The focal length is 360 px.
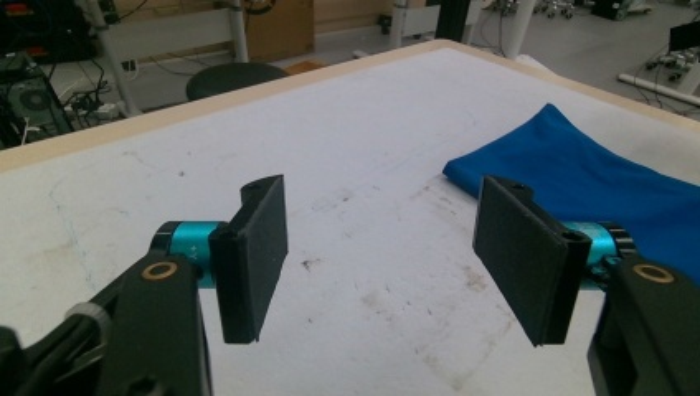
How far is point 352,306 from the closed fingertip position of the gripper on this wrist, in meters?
0.134

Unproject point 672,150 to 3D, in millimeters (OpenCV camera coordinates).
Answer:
(363, -53, 400)

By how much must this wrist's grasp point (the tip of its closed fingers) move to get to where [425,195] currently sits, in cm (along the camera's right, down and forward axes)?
(5.6, -0.4, 20.4)

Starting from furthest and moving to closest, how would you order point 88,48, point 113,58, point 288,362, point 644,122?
point 88,48, point 113,58, point 644,122, point 288,362

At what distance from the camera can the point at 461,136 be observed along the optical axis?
40.0cm

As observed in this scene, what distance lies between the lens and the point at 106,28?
138.6 cm

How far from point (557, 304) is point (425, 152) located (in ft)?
1.004

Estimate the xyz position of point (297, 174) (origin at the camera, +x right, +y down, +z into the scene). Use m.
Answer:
(-0.048, -0.022, 0.332)

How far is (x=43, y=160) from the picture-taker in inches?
12.90

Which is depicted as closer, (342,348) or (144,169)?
(342,348)

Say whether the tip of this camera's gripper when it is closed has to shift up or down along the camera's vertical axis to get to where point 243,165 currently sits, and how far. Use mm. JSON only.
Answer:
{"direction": "up", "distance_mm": 32}

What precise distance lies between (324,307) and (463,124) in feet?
0.953

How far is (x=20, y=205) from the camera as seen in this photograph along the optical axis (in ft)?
0.928

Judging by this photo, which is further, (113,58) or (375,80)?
(113,58)

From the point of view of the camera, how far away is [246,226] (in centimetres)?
7.8

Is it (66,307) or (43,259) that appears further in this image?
(43,259)

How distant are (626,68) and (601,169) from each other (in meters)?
2.900

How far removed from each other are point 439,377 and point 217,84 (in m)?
1.019

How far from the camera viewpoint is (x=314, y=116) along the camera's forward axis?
0.418 m

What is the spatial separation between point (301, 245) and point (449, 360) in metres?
0.126

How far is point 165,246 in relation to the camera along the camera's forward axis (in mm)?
81

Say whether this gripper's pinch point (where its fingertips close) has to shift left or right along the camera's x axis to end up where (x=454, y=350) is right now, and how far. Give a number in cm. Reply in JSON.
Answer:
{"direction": "right", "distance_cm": 5.1}

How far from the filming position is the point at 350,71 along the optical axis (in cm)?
52.7

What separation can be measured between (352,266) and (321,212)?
0.198ft

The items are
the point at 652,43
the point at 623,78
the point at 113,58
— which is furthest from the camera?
the point at 652,43

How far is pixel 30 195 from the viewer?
29.1 centimetres

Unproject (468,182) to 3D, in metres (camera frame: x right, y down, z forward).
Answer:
(0.105, -0.014, 0.319)
